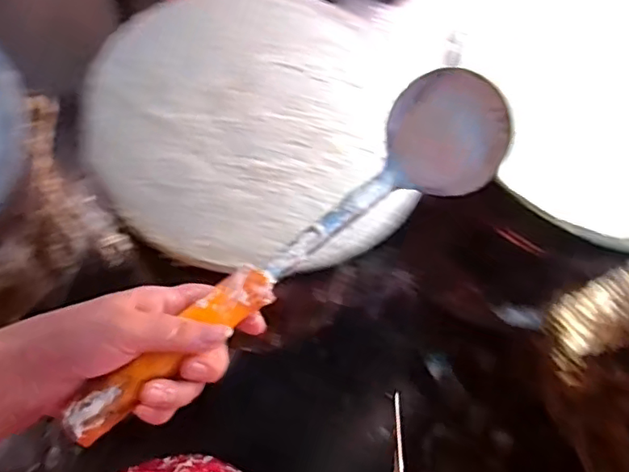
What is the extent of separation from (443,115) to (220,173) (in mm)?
263

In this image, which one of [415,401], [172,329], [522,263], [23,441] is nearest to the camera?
[172,329]

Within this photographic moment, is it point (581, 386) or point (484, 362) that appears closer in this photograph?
point (581, 386)

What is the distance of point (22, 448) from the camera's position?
4.166 feet

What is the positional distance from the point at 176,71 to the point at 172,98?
3.1cm

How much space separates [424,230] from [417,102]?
1.688 ft

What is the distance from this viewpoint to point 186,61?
2.105 ft

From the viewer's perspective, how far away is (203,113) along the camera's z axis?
0.64 meters

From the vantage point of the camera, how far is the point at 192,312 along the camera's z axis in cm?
35.8

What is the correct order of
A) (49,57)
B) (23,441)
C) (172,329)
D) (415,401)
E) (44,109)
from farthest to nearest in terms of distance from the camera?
1. (49,57)
2. (415,401)
3. (23,441)
4. (44,109)
5. (172,329)

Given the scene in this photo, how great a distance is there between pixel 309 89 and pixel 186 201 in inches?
7.69

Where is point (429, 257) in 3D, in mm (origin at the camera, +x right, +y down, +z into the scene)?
(190, 35, 968)

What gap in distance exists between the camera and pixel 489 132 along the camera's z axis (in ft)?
1.46

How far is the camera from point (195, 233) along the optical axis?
58.5cm

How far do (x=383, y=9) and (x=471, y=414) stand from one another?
129.0cm

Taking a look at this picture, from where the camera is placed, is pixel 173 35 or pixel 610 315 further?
pixel 610 315

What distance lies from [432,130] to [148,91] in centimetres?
33.2

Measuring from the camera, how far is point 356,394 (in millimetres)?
1443

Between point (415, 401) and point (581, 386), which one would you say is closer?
point (581, 386)

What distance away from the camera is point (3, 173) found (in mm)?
768

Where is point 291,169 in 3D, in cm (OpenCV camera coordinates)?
(-2.4, -7.1, 61.8)

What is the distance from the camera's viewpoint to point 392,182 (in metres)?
0.44

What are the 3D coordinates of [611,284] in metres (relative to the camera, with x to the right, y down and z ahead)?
(0.528, 0.087, 1.049)
